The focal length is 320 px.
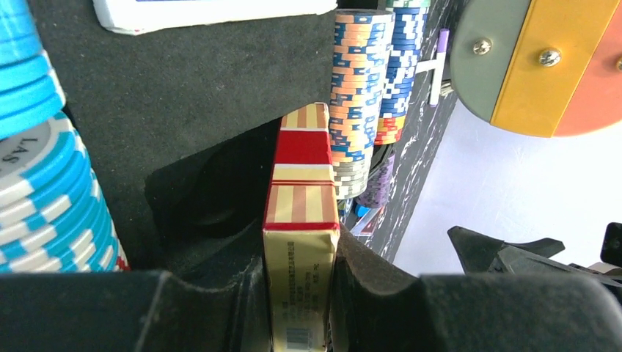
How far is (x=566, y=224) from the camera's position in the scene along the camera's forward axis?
0.619 metres

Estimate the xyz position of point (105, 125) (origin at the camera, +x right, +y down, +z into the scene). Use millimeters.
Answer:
(-51, -14, 81)

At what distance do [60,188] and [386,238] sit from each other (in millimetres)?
585

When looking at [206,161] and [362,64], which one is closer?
[206,161]

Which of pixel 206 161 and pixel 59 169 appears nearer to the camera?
pixel 59 169

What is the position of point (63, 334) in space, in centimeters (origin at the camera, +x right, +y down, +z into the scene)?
(-2.3, 1.5, 3.0)

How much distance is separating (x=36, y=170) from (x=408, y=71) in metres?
0.195

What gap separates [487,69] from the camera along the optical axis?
43.7 centimetres

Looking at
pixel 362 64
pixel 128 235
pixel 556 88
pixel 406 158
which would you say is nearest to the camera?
pixel 128 235

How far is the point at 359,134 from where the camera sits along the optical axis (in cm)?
17.5

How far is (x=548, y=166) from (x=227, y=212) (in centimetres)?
72.4

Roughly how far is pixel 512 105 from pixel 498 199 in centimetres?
30.7

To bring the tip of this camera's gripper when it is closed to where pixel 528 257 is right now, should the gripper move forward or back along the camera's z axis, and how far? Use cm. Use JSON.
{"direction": "forward", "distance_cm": 9.4}

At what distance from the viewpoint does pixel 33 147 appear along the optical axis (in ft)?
0.210

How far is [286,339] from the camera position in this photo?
0.110 metres

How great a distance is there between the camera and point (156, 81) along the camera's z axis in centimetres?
8.7

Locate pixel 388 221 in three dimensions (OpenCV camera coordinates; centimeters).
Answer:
(14.9, 7.7, 57.1)

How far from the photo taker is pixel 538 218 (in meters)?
0.641

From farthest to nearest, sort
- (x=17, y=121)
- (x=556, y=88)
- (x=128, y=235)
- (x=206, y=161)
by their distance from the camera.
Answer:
(x=556, y=88) > (x=206, y=161) > (x=128, y=235) > (x=17, y=121)

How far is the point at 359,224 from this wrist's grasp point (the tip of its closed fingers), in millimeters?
290

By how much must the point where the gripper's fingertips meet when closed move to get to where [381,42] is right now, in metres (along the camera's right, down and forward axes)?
(0.039, -0.083, 0.003)

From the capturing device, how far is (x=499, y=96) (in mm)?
445

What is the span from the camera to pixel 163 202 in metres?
0.118

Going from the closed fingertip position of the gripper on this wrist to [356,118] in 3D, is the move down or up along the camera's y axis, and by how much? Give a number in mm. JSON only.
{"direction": "up", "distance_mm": 50}

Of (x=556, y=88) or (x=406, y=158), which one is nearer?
(x=556, y=88)

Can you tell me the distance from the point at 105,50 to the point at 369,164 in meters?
0.151

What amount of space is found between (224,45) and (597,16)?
447mm
